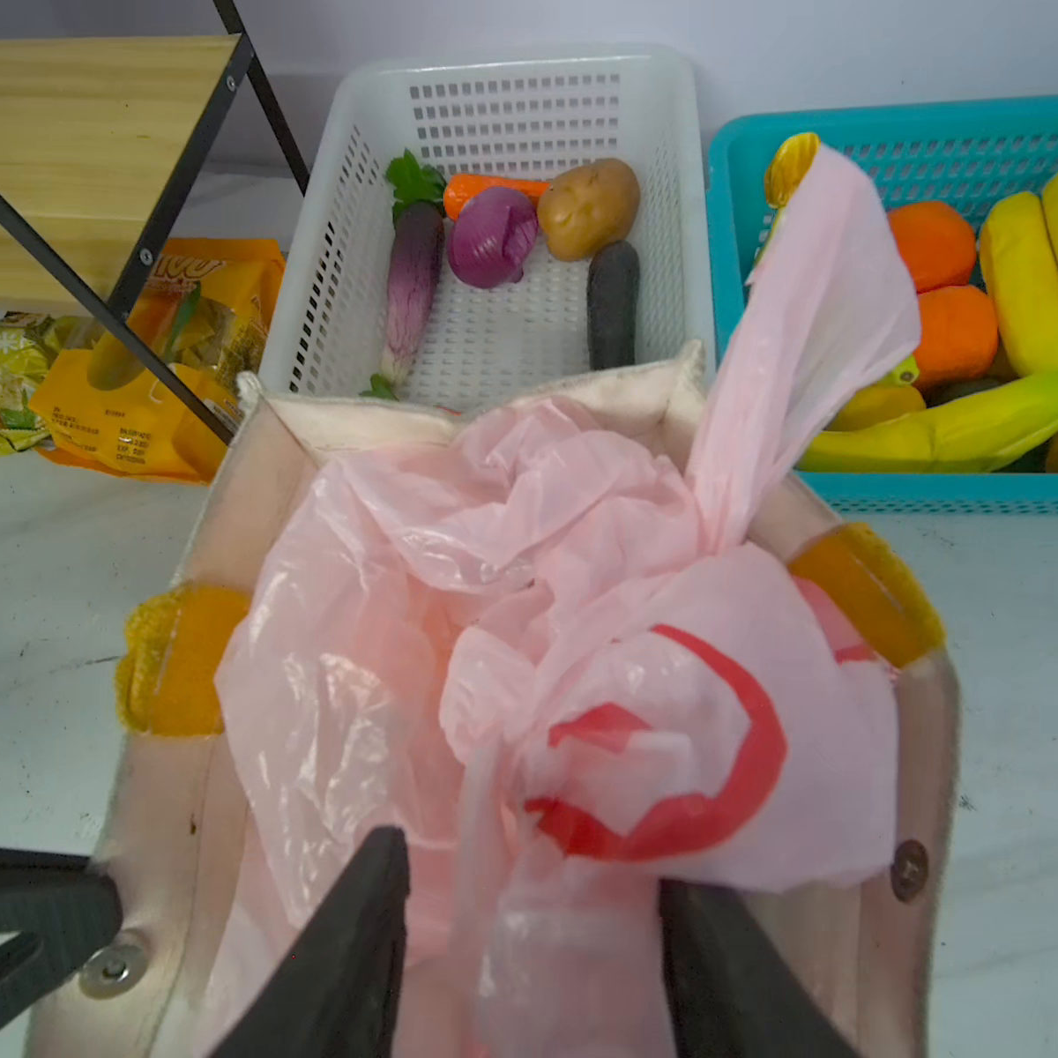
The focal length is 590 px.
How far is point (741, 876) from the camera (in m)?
0.078
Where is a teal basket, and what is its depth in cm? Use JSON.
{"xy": [951, 152], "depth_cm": 39.3}
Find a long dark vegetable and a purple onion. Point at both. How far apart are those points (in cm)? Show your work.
Long dark vegetable: at (611, 292), depth ~ 42.6 cm
Purple onion: at (493, 236), depth ~ 43.1 cm
Offset across the image ~ 9.4 cm
Depth offset = 43.1 - 42.6 = 0.5 cm
Distance = sqrt(offset across the image**2 + depth offset**2) = sqrt(9.4**2 + 0.5**2) = 9.4 cm
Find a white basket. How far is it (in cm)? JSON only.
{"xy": [528, 119], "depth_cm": 46.9}
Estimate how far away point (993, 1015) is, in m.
0.292
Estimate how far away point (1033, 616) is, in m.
0.359
